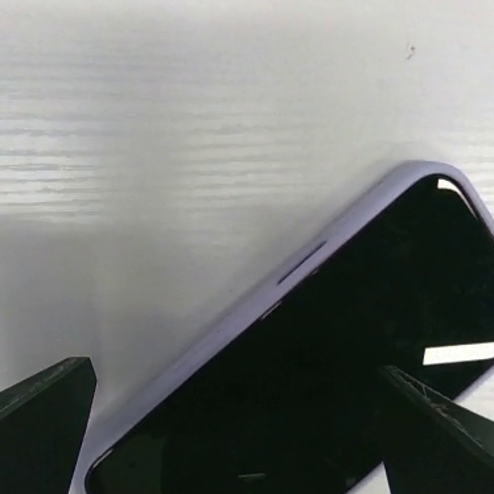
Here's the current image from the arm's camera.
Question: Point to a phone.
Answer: (x=316, y=387)

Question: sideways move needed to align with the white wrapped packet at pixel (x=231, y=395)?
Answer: I can't see the white wrapped packet here.

